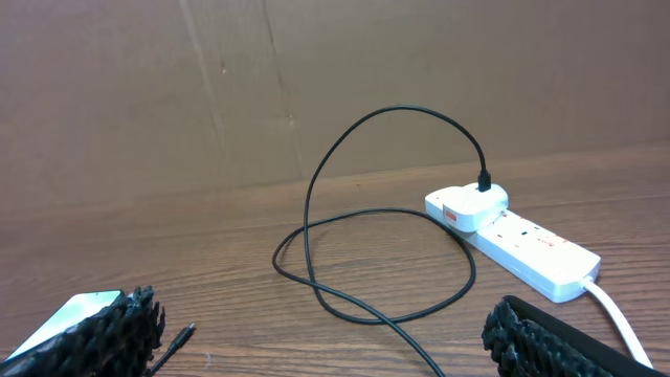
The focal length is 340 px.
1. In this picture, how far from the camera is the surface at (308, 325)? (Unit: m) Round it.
0.33
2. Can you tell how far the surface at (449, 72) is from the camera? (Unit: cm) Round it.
55
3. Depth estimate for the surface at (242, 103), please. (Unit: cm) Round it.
62
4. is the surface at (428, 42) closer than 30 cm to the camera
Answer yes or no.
no
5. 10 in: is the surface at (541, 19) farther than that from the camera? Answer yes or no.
yes
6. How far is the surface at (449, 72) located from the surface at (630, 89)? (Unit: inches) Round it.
11
